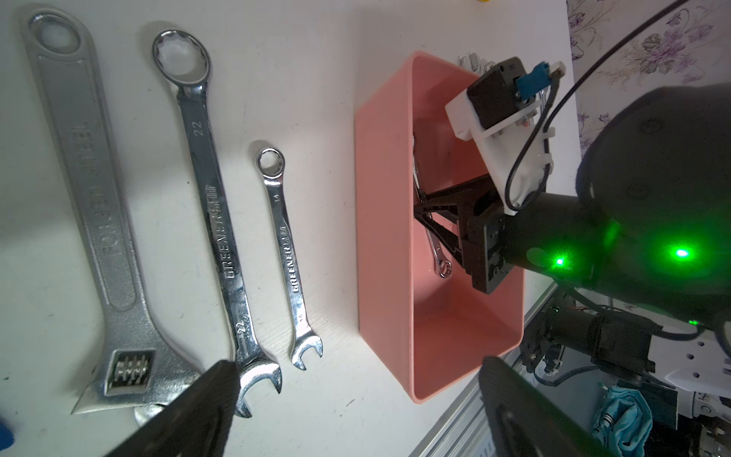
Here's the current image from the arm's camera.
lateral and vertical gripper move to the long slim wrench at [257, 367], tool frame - left: 8 cm, down: 9 cm
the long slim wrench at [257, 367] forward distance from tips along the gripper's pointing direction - 7 cm
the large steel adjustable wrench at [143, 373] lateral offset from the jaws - left: 14 cm
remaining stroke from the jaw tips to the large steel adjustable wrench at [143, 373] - 4 cm
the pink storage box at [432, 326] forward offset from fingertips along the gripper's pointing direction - 14 cm
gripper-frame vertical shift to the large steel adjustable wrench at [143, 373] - down: 6 cm
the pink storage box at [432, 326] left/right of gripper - right
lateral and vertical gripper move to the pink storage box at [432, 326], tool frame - right: 8 cm, down: 13 cm
